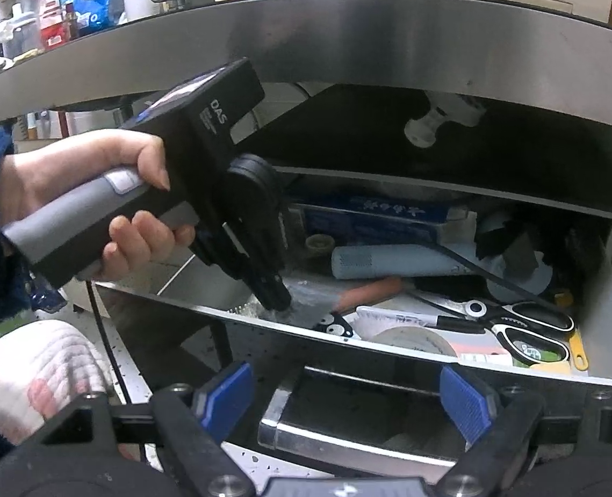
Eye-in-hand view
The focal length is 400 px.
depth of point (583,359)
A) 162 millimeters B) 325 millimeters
B)
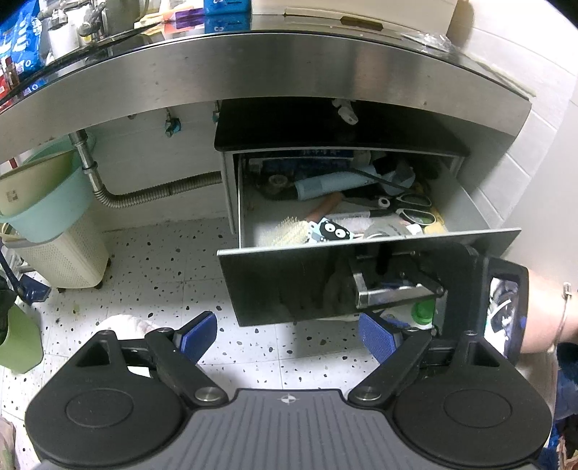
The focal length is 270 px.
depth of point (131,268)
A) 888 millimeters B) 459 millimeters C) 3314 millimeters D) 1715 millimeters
A)
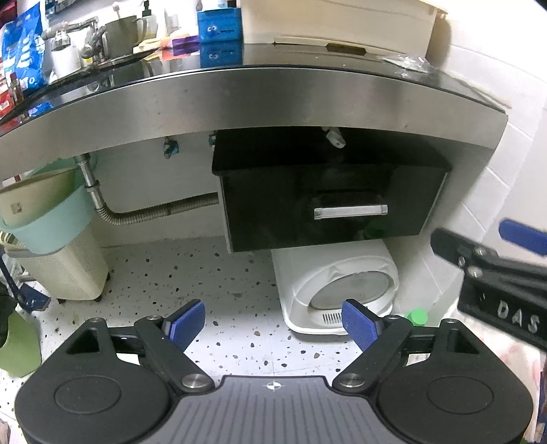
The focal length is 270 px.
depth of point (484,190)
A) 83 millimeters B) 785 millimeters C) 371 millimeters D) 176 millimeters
C)
